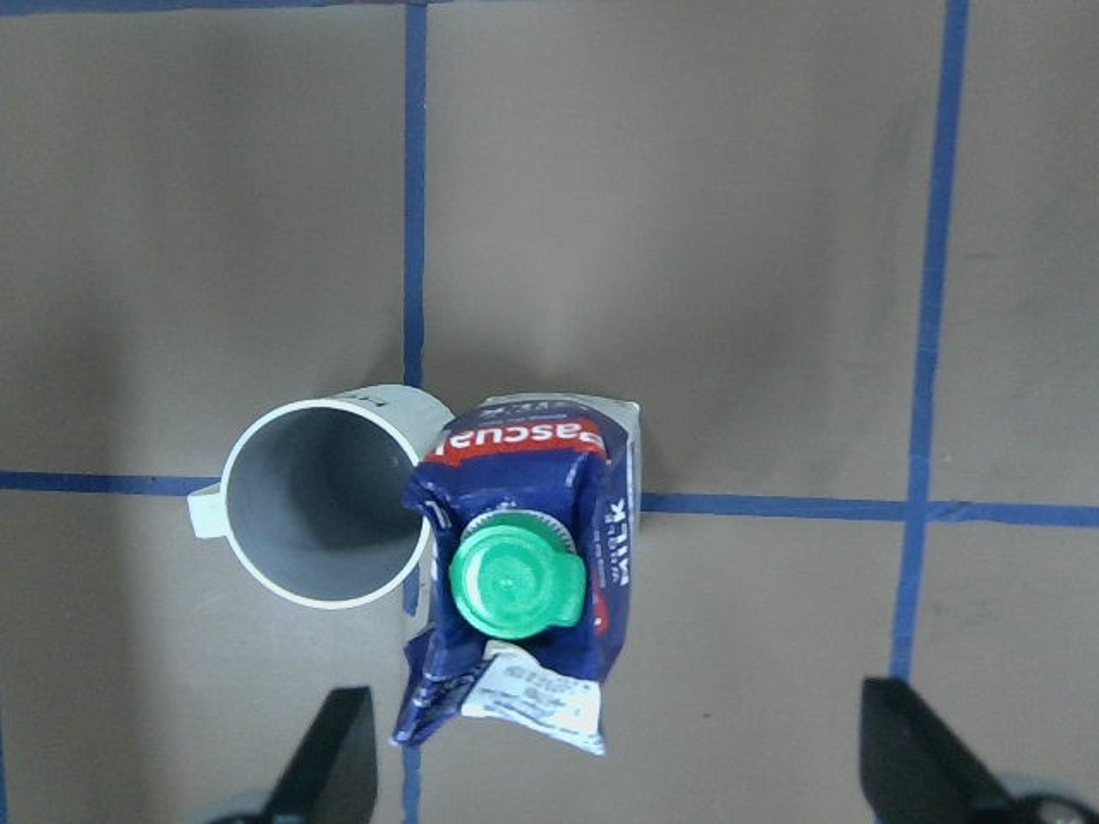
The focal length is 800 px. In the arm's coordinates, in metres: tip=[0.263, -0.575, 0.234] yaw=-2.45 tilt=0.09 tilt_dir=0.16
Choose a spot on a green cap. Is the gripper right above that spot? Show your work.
Green cap: at (517, 567)
Where the gripper would land: (615, 630)
Error right in the picture ~ -0.024 m
Error up in the picture ~ 0.018 m
Picture right, in the arm's axes = (cos(yaw), sin(yaw)) = (cos(-2.45), sin(-2.45)) = (-0.770, -0.638)
Picture up, in the arm's axes = (-sin(yaw), cos(yaw)) = (0.638, -0.770)
Move = error right * picture right + error up * picture up = -0.024 * (-0.770, -0.638) + 0.018 * (0.638, -0.770) = (0.030, 0.001) m
Goal = tip + move = (0.263, -0.575) + (0.030, 0.001) = (0.293, -0.574) m
Length of the move = sqrt(0.030**2 + 0.001**2) = 0.030 m
Lined up (within 0.02 m)? 0.030 >= 0.02, so no
